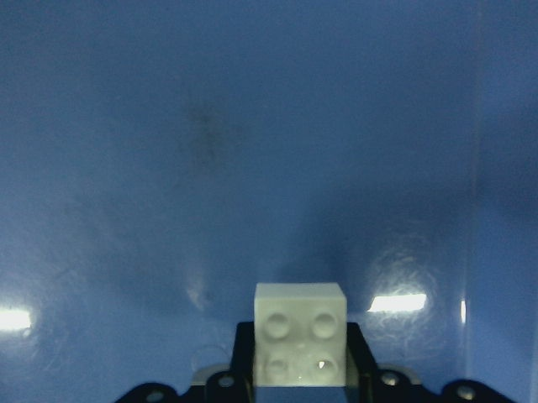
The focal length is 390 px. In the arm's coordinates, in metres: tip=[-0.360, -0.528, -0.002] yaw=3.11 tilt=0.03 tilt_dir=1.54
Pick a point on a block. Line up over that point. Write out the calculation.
Block: at (299, 318)
Where the gripper would land: (301, 342)
Offset right in the image ~ -0.003 m
Offset up in the image ~ 0.020 m
Image right, in the arm's axes = (cos(yaw), sin(yaw)) = (cos(3.11), sin(3.11)) = (-1.000, 0.032)
Image up, in the arm's axes = (-sin(yaw), cos(yaw)) = (-0.032, -1.000)
Move = offset right * image right + offset up * image up = -0.003 * (-1.000, 0.032) + 0.020 * (-0.032, -1.000) = (0.002, -0.020) m
Goal = tip + move = (-0.360, -0.528) + (0.002, -0.020) = (-0.358, -0.548) m
Distance to move = sqrt(0.002**2 + (-0.020)**2) = 0.02010 m
Lined up before moving (within 0.02 m)? 0.02010 >= 0.02, so no
